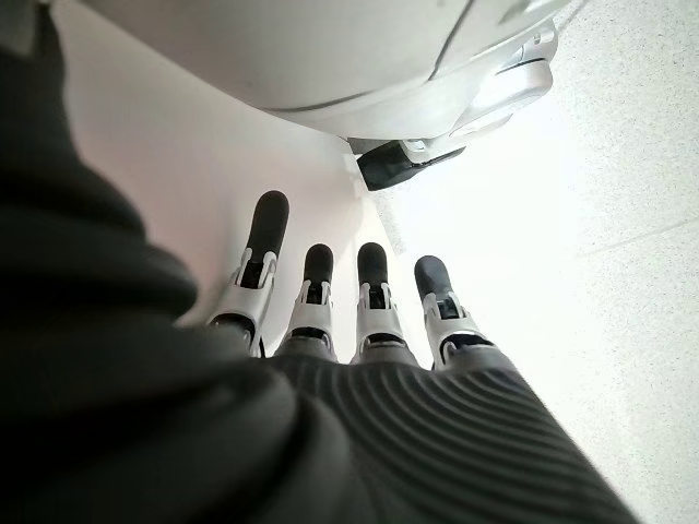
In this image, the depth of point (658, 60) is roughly 42.7 cm.
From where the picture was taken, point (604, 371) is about 51.8 cm away.
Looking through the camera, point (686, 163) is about 44.0 cm away.
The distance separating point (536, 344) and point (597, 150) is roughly 30.8 cm.
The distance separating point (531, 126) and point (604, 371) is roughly 40.4 cm.
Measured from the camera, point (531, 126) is 48.8 cm away.
